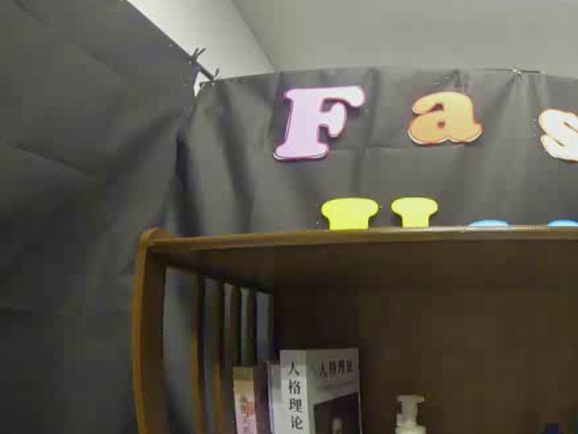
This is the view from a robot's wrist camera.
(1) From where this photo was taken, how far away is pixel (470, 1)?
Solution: Estimated at 2053 millimetres.
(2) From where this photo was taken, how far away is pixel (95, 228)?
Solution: Estimated at 1030 millimetres.
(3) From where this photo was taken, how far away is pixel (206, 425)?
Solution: Estimated at 433 millimetres.
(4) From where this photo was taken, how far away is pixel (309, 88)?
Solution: Estimated at 1428 millimetres.
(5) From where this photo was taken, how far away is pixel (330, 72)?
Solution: Estimated at 1455 millimetres.
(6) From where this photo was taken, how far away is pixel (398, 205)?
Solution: Estimated at 1127 millimetres.
